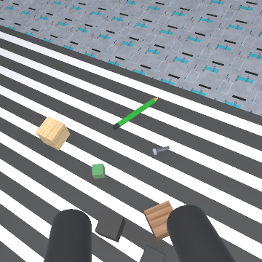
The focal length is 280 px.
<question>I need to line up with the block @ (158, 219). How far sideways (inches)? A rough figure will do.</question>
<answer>Right: 3 in</answer>
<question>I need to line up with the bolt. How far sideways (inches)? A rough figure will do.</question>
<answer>Right: 4 in</answer>
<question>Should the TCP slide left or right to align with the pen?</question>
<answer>Right</answer>
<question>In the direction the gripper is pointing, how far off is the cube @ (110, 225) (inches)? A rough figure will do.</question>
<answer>Approx. 9 in</answer>
